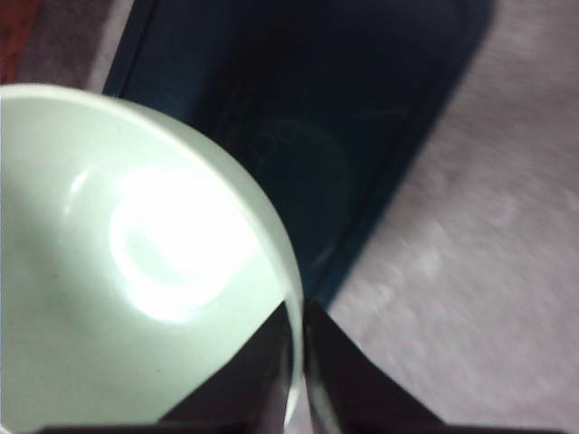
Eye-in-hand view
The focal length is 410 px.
Query: Pixel column 388, row 134 vs pixel column 148, row 414, which is nearer the lens? Tell me briefly.
Result: Pixel column 148, row 414 is closer.
Query: Pixel column 284, row 318 vs pixel column 220, row 106, which is nearer the lens? Tell me briefly.
Result: Pixel column 284, row 318 is closer.
Query: Pixel column 511, row 368 vs pixel column 521, row 34, which is nearer the lens? Tell me briefly.
Result: Pixel column 521, row 34 is closer.
Query: Give the depth of pixel column 560, row 154 relative to the camera. Tell me briefly.
Result: Looks like 7.5 inches.
Query: I'd like to know the distance between pixel column 521, row 34 and pixel column 284, row 318. Tell me briefly.
Result: roughly 6.7 inches
Query: Estimate, in the real 3D scene, the distance from pixel column 220, row 106 to pixel column 560, row 154. Tell me briefly.
Result: ~6.6 inches
